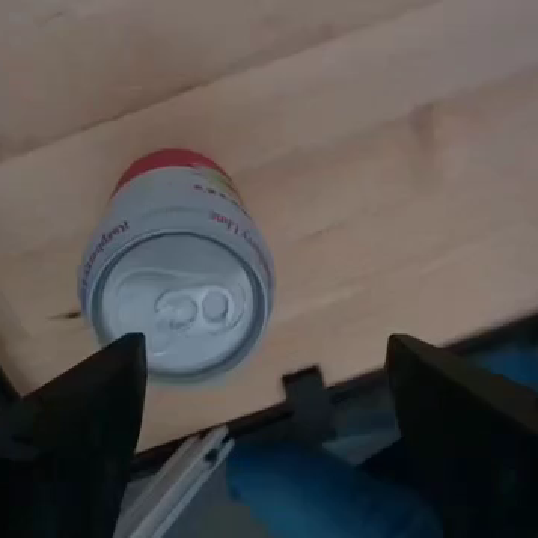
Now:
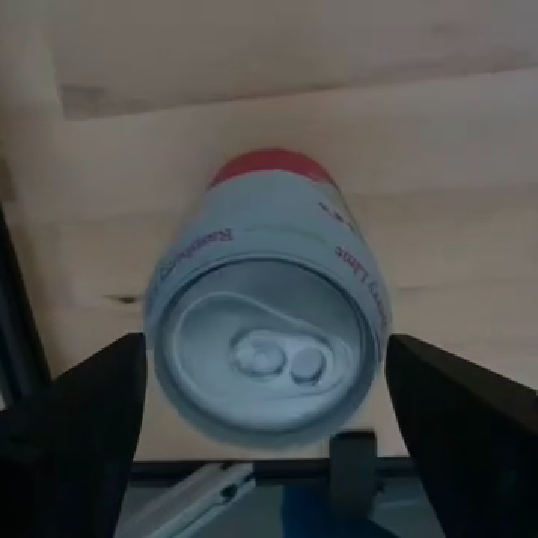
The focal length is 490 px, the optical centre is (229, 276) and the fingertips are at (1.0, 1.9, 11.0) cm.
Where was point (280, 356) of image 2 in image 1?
[192, 305]
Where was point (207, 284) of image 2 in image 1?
[121, 267]
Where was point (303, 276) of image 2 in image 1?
[192, 241]
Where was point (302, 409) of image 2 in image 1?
[220, 342]
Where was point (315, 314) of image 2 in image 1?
[208, 266]
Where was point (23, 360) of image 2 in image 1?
out of view
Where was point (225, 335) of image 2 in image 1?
[147, 302]
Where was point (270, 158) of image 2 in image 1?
[155, 159]
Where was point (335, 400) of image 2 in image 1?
[245, 327]
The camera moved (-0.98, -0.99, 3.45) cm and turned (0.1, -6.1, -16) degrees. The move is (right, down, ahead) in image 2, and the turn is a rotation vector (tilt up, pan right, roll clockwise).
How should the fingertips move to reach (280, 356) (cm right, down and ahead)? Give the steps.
In image 1: (192, 305)
Lens distortion: small
With the camera's turn undone = (192, 305) rotated by (-0.1, 6.1, 16) degrees = (237, 302)
Parallax in y = 302 - 356 = -54 px
Pixels from centre = 302 - 276 = 26 px
Depth = (focal length · move down - pixels from centre · move ahead) / parallax = (490 · (-0.99) - 26 · 3.45) / (-54) = (-485.1 - 89.7) / (-54) = -574.8 / (-54) = 10.6 cm
Right of the camera = (x - centre x) · depth / focal length = (280 - 229) · 10.6 / 490 = 1.1 cm
Down from the camera = (y - centre y) · depth / focal length = (356 - 276) · 10.6 / 490 = 1.7 cm
Offset = (right, down, depth) - fingertips = (1.1, 1.7, 10.6) - (1.0, 1.9, 11.0) = (0.1, -0.2, -0.4) cm
Is that point where the fingertips would close? yes
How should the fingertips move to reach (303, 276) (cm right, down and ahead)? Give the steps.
In image 1: (192, 241)
Lens distortion: small
With the camera's turn undone = (192, 241) rotated by (-0.1, 6.1, 16) degrees = (255, 240)
Parallax in x = 255 - 303 = -48 px
Pixels from centre = 255 - 229 = 26 px
Depth = (focal length · move right - pixels from centre · move ahead) / parallax = (490 · (-0.98) - 26 · 3.45) / (-48) = (-480.2 - 89.7) / (-48) = -569.9 / (-48) = 11.9 cm
Right of the camera = (x - centre x) · depth / focal length = (303 - 229) · 11.9 / 490 = 1.8 cm
Down from the camera = (y - centre y) · depth / focal length = (276 - 276) · 11.9 / 490 = 0.0 cm
Offset = (right, down, depth) - fingertips = (1.8, 0.0, 11.9) - (1.0, 1.9, 11.0) = (0.8, -1.9, 0.9) cm
Is that point where the fingertips would close? no
